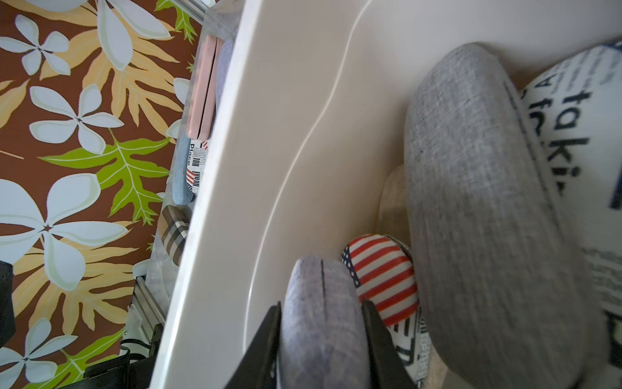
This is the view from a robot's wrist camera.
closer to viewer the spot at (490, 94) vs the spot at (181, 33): The spot at (490, 94)
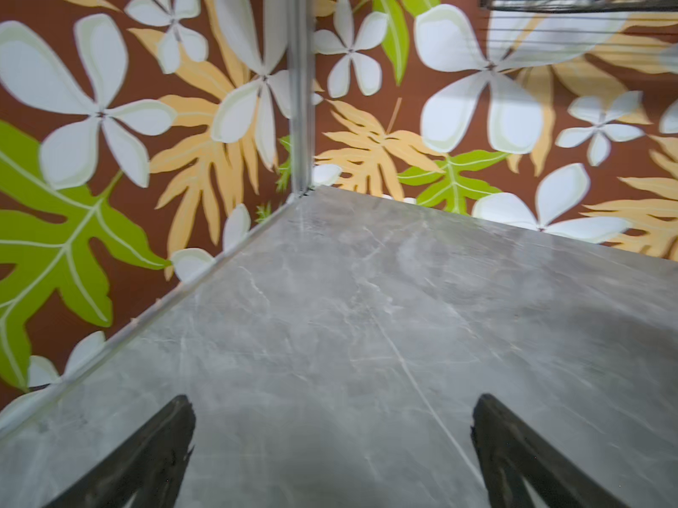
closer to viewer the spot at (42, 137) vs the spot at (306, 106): The spot at (42, 137)
